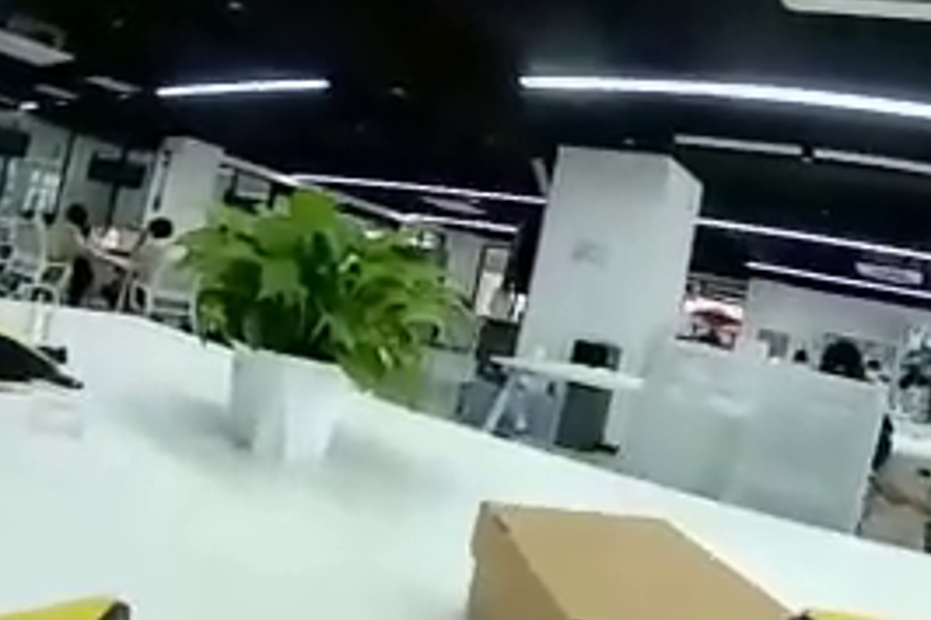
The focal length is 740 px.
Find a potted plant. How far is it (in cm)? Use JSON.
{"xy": [327, 302], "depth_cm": 84.8}
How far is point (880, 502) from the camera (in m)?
2.491
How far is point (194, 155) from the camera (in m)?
5.210
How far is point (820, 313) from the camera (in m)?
4.989
